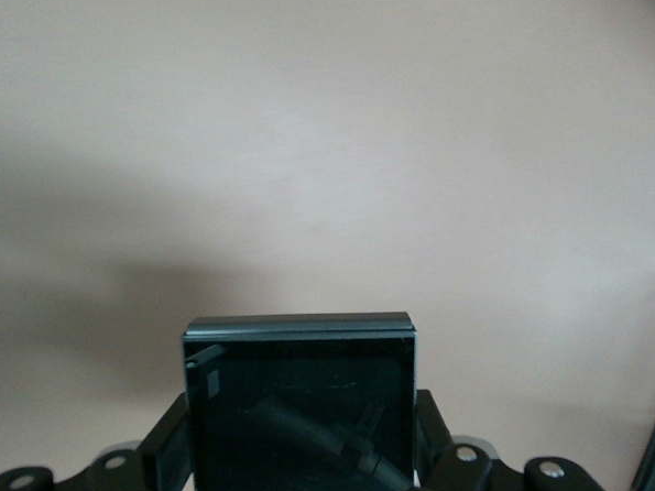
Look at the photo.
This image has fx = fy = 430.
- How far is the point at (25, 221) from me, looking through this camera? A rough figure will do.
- roughly 22 cm
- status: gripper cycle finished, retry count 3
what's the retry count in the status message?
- the retry count is 3.
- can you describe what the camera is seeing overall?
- it's a mostly empty view of a plain, pale surface with soft shadows, darkest over on the left. at the bottom there's a glossy black squarish panel with reflections in it, and black arm-like parts with silver fasteners on either side of it.
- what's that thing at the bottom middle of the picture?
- a shiny black squarish panel
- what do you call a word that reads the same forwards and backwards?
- that's called a palindrome, like "level".
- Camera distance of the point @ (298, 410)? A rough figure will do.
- roughly 13 cm
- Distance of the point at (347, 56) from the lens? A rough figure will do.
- roughly 26 cm
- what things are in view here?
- i can see a glossy black panel, black gripper parts with round silver fasteners, and a plain pale surface behind them.
